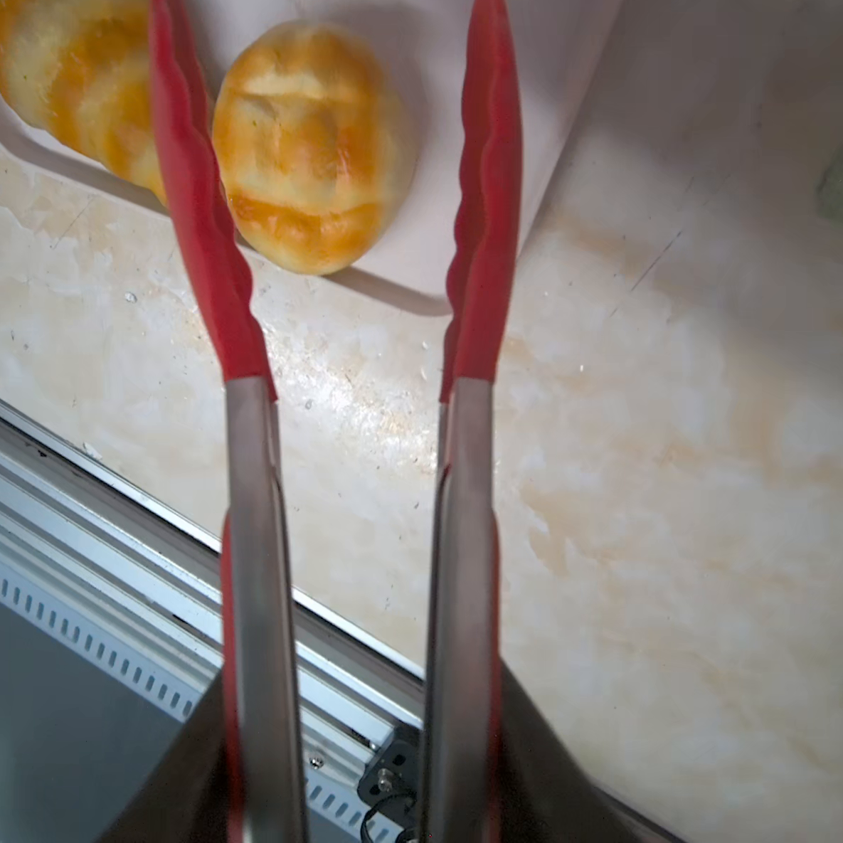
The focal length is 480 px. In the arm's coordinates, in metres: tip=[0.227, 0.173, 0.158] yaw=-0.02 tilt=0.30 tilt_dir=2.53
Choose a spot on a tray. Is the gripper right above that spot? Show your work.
Tray: at (411, 23)
Where the gripper would land: (437, 427)
Offset right in the image: about -0.018 m
Offset up in the image: about 0.157 m
Image right, in the arm's axes = (cos(yaw), sin(yaw)) = (cos(-0.02), sin(-0.02)) = (1.000, -0.020)
Image up, in the arm's axes = (-sin(yaw), cos(yaw)) = (0.020, 1.000)
Move = offset right * image right + offset up * image up = -0.018 * (1.000, -0.020) + 0.157 * (0.020, 1.000) = (-0.015, 0.157) m
Goal = tip + move = (0.227, 0.173) + (-0.015, 0.157) = (0.212, 0.330) m
Distance to move = sqrt((-0.015)^2 + 0.157^2) = 0.158 m
Lined up (within 0.02 m)? 0.158 >= 0.02, so no
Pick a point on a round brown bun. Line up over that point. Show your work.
Round brown bun: at (316, 154)
Where the gripper would land: (437, 427)
Offset right in the image: about -0.042 m
Offset up in the image: about 0.106 m
Image right, in the arm's axes = (cos(yaw), sin(yaw)) = (cos(-0.02), sin(-0.02)) = (1.000, -0.020)
Image up, in the arm's axes = (-sin(yaw), cos(yaw)) = (0.020, 1.000)
Move = offset right * image right + offset up * image up = -0.042 * (1.000, -0.020) + 0.106 * (0.020, 1.000) = (-0.040, 0.107) m
Goal = tip + move = (0.227, 0.173) + (-0.040, 0.107) = (0.187, 0.280) m
Distance to move = sqrt((-0.040)^2 + 0.107^2) = 0.114 m
Lined up before the move (within 0.02 m)? 0.114 >= 0.02, so no
